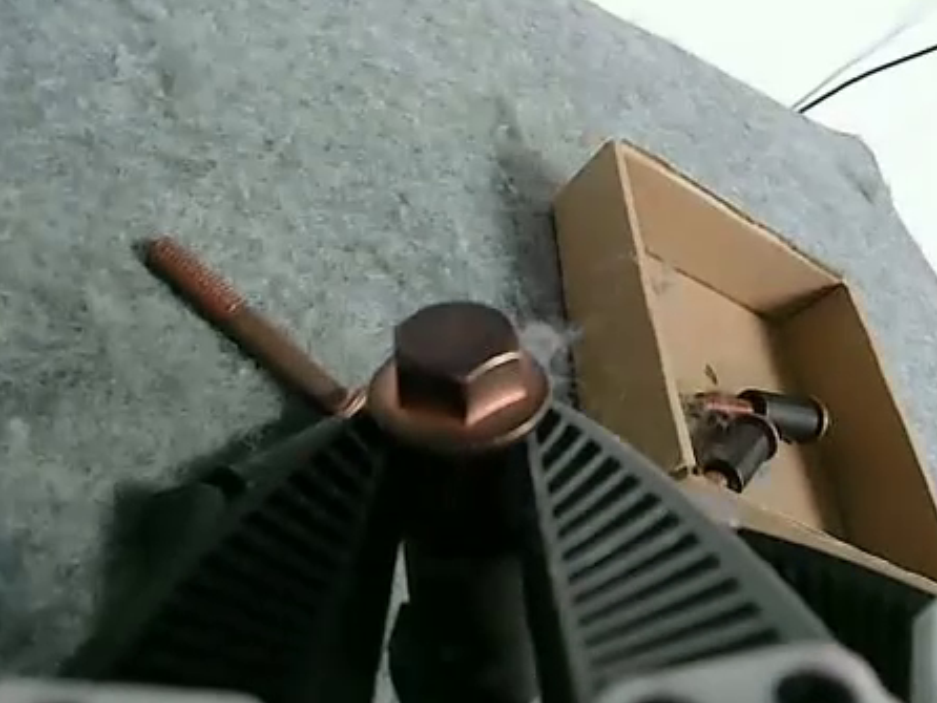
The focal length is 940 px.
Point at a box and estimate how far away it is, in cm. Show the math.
Position in the image: (688, 301)
Opposite edges: (560, 249), (936, 495)
Apparent size = √((936 − 560)² + (495 − 249)²) = 449 px
Actual size ≈ 17.6 cm
Depth = focal length × actual size / apparent size = 940 × 17.6 / 449 = 36.8 cm
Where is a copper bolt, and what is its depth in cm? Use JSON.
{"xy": [213, 296], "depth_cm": 24.4}
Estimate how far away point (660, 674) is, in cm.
7.8
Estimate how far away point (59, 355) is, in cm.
20.9
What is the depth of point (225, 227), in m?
0.264
